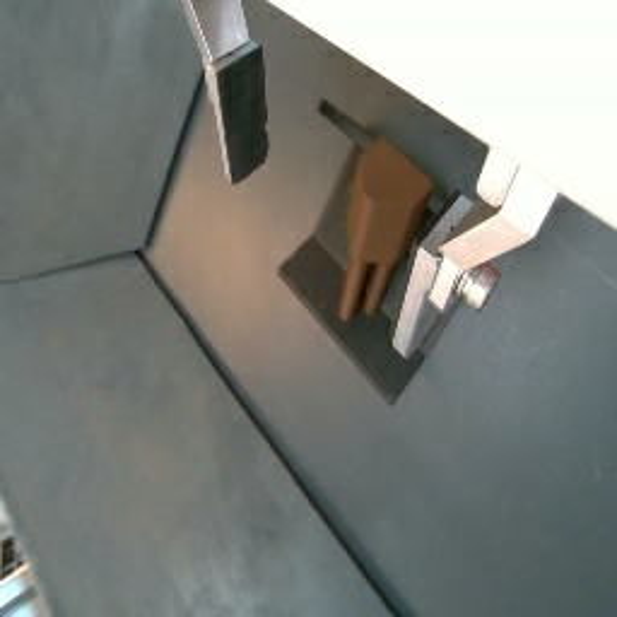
Is the spot at pixel <232, 538> further away from the camera than the spot at pixel <476, 553>? True or false?
True.

Distance, the spot at pixel <119, 61> to the spot at pixel <232, 538>? Measure in inches. Roughly is fine. Digits only.
14

i need the depth for the spot at pixel <338, 85>
Measure in inches. Roughly is fine. Digits only.
12

Find the real distance, not the image one, between the spot at pixel <285, 251> and the spot at pixel <338, 85>. Measure in inches. Roughly is fine. Digits only.
4

Work out how far the spot at pixel <321, 300> is from the camera's viewpoint. Measure in inches. Roughly is fine. Digits only.
12

How far away does the spot at pixel <27, 37> sit from the point where this was shot? Measure in inches. Roughly is fine. Digits only.
13

